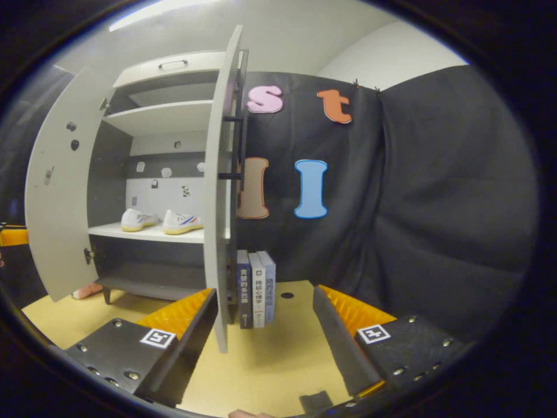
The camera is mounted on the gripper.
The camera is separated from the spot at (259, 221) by 84 cm.
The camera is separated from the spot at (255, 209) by 83 cm.
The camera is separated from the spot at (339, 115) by 87 cm.
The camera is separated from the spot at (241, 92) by 43 cm.
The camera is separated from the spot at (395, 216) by 80 cm.
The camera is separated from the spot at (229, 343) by 39 cm.
